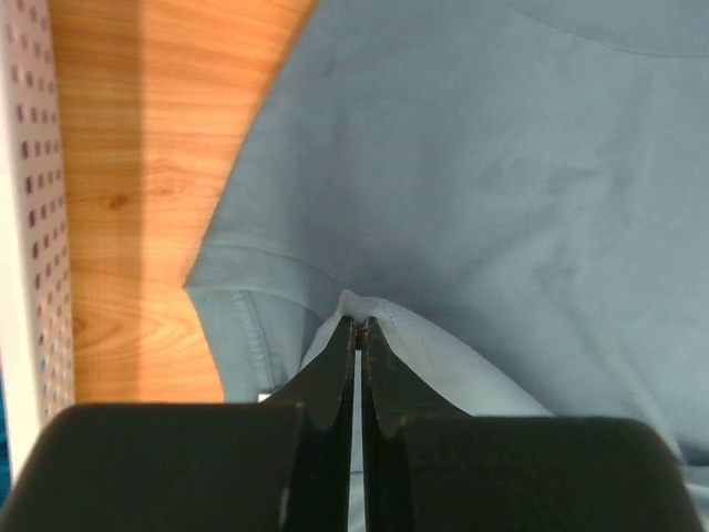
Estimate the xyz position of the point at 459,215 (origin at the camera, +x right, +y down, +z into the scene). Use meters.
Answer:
(0.052, -0.029, 0.232)

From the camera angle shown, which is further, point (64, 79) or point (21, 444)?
point (64, 79)

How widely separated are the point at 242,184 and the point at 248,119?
30 millimetres

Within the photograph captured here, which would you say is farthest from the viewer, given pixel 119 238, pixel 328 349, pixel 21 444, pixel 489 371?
pixel 489 371

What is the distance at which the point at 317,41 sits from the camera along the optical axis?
0.634 ft

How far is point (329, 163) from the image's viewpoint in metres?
0.212

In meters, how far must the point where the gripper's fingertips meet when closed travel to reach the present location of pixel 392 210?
0.093

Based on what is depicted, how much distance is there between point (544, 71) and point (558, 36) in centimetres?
1.7

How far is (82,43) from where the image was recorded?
178 mm

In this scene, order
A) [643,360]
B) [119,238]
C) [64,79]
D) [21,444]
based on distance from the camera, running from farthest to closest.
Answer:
[643,360] → [119,238] → [64,79] → [21,444]

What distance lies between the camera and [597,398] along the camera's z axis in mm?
291

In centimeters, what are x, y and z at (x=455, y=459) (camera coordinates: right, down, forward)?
(0.7, 1.4, 3.1)

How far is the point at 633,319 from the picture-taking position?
0.275 metres

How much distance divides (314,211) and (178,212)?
6.5cm

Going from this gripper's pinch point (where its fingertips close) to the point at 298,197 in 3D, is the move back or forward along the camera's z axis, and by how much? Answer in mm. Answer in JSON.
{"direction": "forward", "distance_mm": 65}

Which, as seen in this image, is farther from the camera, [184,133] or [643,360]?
[643,360]

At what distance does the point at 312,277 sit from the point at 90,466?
19.9cm

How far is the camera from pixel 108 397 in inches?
9.07

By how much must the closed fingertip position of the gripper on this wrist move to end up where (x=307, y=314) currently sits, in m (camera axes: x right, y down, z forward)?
(-0.029, 0.004, 0.086)

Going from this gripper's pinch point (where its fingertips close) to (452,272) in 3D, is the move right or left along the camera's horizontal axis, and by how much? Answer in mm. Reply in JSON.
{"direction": "right", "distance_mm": 52}

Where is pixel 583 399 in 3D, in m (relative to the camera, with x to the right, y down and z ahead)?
(0.149, 0.088, 0.289)

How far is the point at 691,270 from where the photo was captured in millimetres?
270

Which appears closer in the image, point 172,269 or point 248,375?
point 172,269

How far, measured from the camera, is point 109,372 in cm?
22.6

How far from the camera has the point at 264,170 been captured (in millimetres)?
207

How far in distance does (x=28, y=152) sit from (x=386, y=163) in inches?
5.67

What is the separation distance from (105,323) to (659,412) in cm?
36.3
